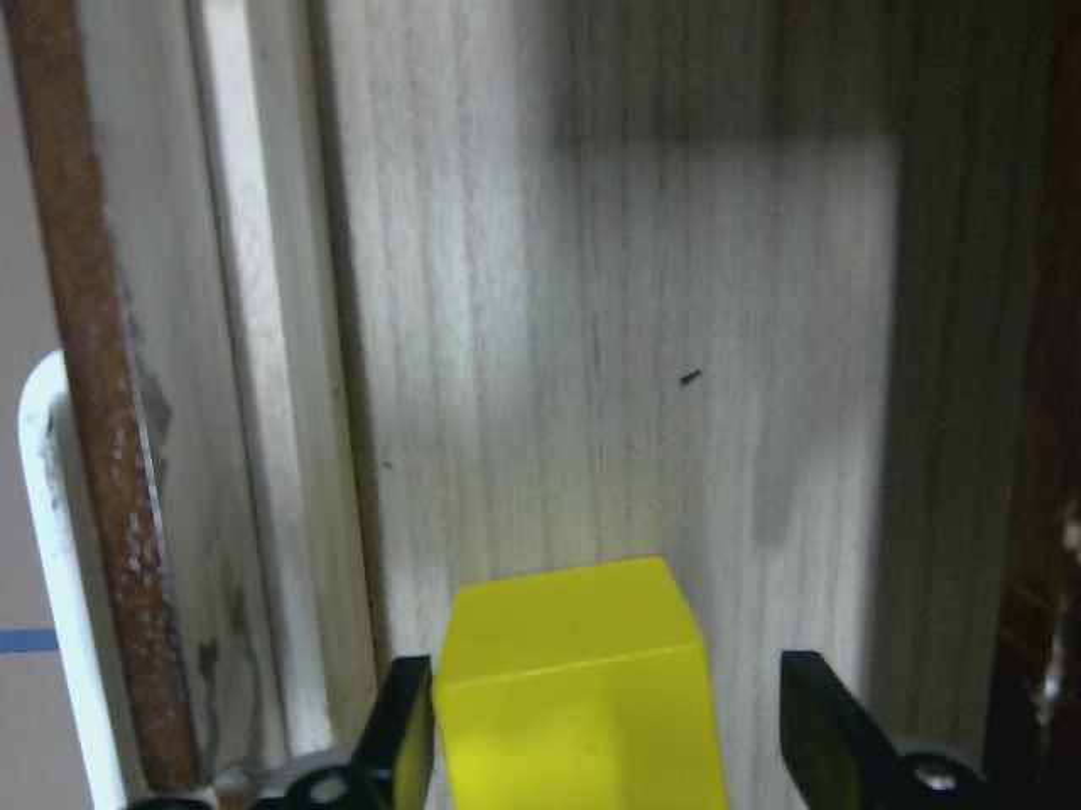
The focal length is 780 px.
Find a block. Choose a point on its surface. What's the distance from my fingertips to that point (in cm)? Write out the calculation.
Where the fingertips would meet: pixel (605, 688), depth ≈ 16.0 cm
Block: pixel (571, 696), depth ≈ 13.7 cm
Forward = object depth - fingertip depth = 13.7 - 16.0 = -2.3 cm
Right of the fingertips ≈ -0.8 cm
Down from the fingertips ≈ -0.7 cm
Straight-line distance = sqrt(forward^2 + right^2 + down^2) = sqrt((-2.3)^2 + (-0.8)^2 + (-0.7)^2) = 2.5 cm
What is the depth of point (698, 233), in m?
0.170
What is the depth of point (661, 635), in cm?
14.2
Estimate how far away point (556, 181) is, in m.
0.167
